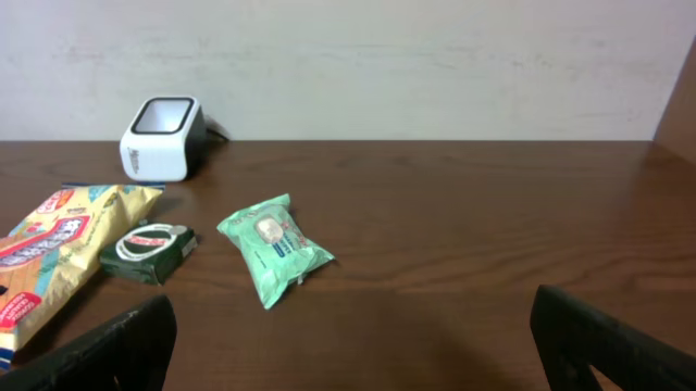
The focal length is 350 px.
Quick one: depth of the spot at pixel (343, 42) (cm)?
Answer: 53 cm
Distance, the spot at pixel (179, 22) to the spot at pixel (595, 114) (cm)?
Answer: 69 cm
How far into the scene is the spot at pixel (595, 114), counting from the camera (cm)?
Answer: 60 cm
